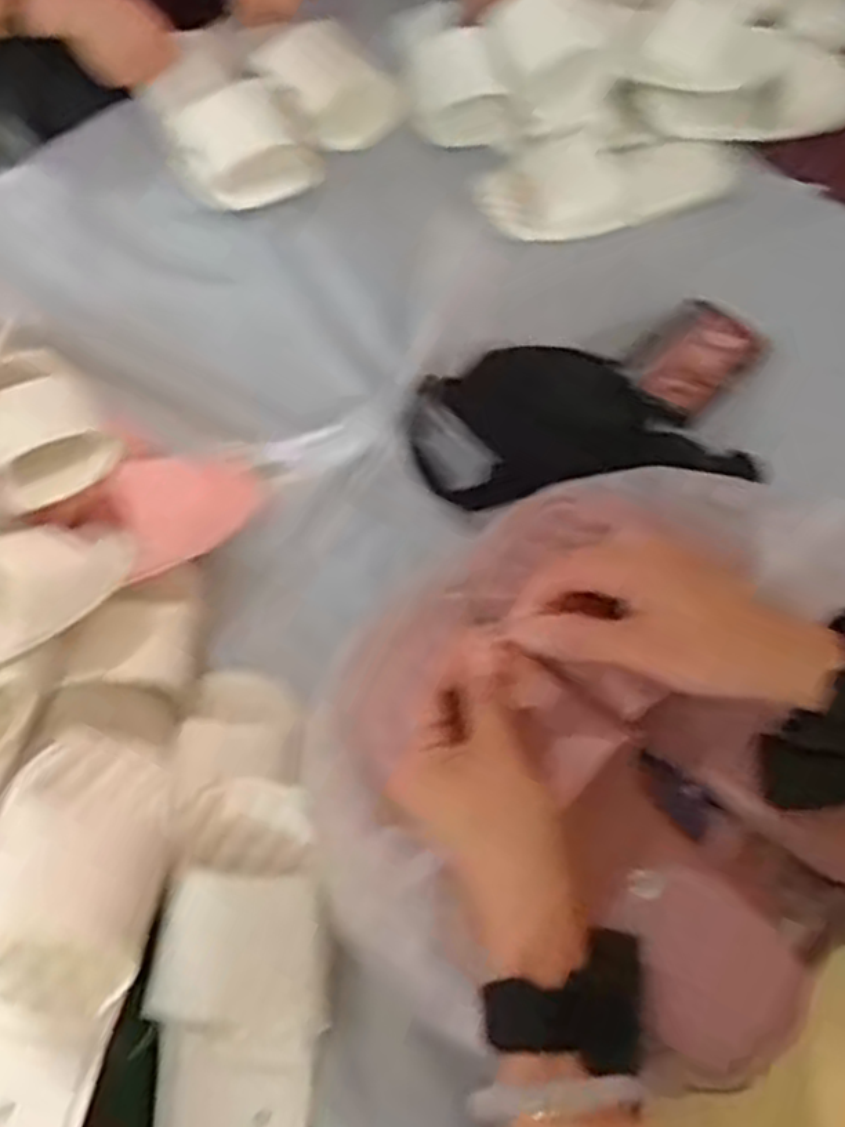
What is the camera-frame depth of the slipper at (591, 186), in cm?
99.5
